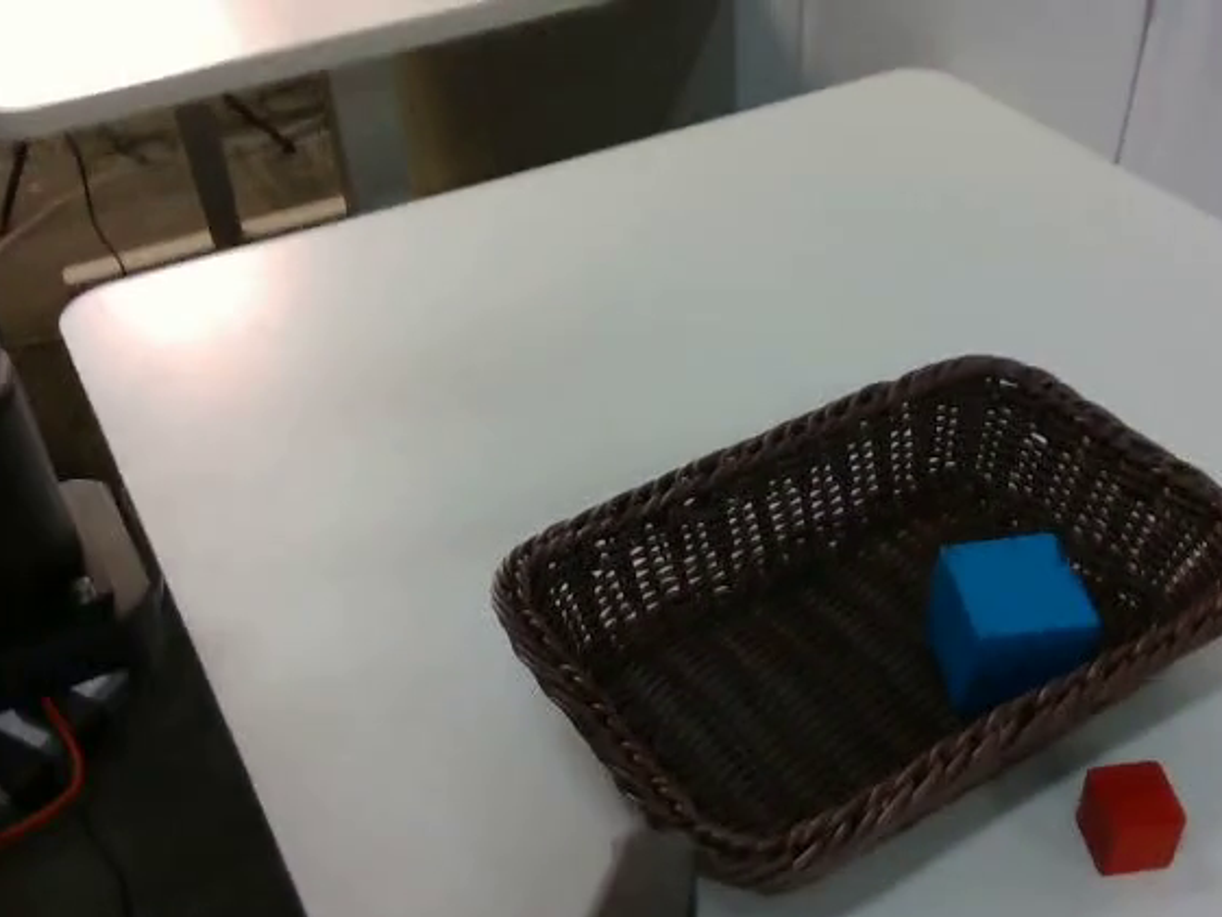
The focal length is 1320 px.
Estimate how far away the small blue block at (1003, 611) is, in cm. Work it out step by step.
Real size ≈ 6.3 cm
Endpoints: (934, 644), (1076, 578)
Size in pixels = √((1076 − 934)² + (644 − 578)²) = 157 px
Depth = focal length × real size ÷ size in pixels = 1320 × 6.3 ÷ 157 = 53.0 cm
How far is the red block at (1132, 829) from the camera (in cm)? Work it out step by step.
Real size ≈ 3.8 cm
Endpoints: (1124, 765), (1138, 869)
Size in pixels = √((1138 − 1124)² + (869 − 765)²) = 105 px
Depth = focal length × real size ÷ size in pixels = 1320 × 3.8 ÷ 105 = 47.8 cm
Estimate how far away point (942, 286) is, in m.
0.82
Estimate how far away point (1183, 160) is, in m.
0.88
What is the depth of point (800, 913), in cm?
49.4
